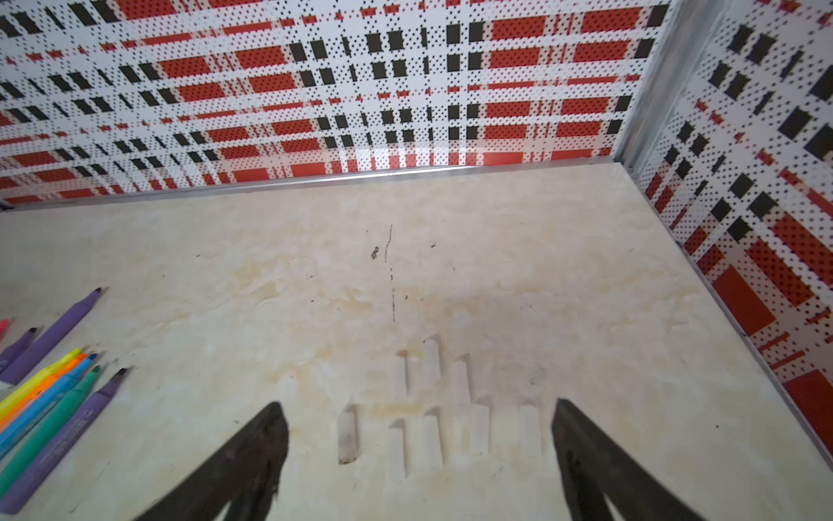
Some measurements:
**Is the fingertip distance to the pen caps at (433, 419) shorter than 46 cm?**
Yes

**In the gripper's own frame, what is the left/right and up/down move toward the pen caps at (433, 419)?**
1.1 cm to the right, 15.9 cm down

